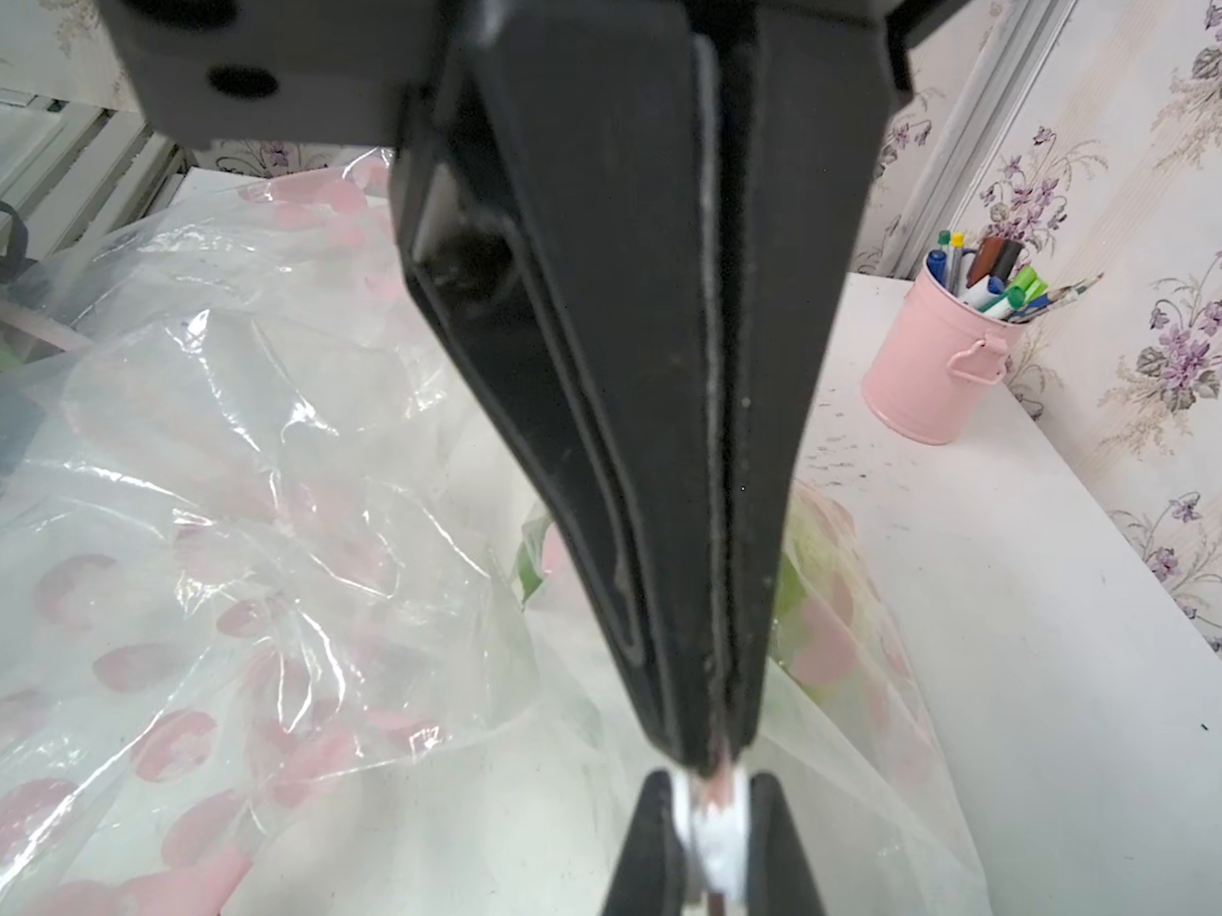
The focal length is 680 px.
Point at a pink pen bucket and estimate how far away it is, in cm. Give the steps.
Location: (935, 369)
Edge pixels: (899, 432), (970, 308)
Size in the image = √((970 - 899)² + (432 - 308)²) = 143 px
Real size ≈ 11.0 cm
Distance from the camera = focal length × real size / size in the image = 680 × 11.0 / 143 = 52.3 cm
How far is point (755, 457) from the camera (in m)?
0.080
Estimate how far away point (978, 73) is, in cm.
70.3
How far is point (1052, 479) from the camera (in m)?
0.584
